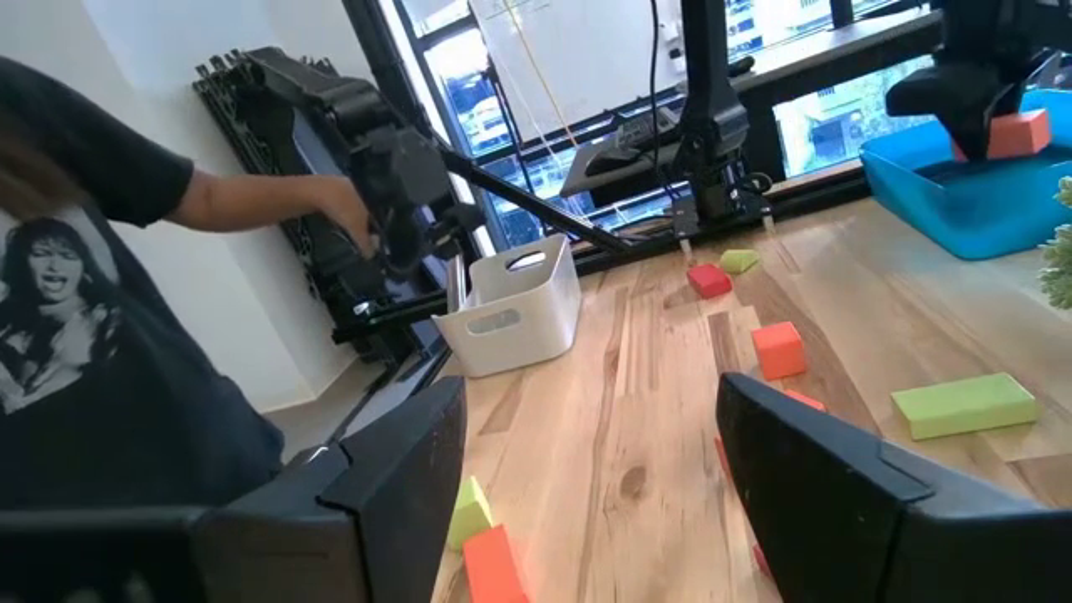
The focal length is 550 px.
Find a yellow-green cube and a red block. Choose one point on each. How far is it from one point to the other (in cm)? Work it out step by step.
Yellow-green cube: at (984, 402), depth ≈ 29.8 cm
Red block: at (486, 550), depth ≈ 32.9 cm
Difference in the image plane ≈ 29.4 cm
Depth difference = 32.9 - 29.8 = 3.1 cm
Distance = sqrt(difference in the image plane^2 + depth difference^2) = sqrt(29.4^2 + 3.1^2) = 29.6 cm
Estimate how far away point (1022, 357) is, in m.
0.339
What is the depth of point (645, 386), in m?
0.463
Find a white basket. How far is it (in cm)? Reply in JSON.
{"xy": [511, 329], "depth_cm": 55.7}
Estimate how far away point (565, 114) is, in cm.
327.3
